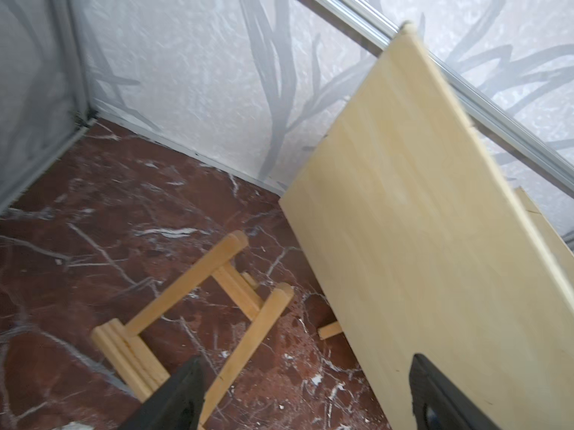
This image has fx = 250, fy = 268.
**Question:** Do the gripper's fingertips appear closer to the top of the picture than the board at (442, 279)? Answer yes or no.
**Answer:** no

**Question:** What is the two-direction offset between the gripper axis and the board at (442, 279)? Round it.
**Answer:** right by 5 in, down by 2 in

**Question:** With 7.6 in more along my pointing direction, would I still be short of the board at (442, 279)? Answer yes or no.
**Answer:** no

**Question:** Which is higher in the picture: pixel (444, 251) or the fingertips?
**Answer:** pixel (444, 251)

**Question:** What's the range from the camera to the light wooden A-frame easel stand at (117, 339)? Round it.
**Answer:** 13 in

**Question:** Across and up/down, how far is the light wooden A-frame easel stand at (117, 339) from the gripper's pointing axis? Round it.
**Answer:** left by 10 in, down by 7 in

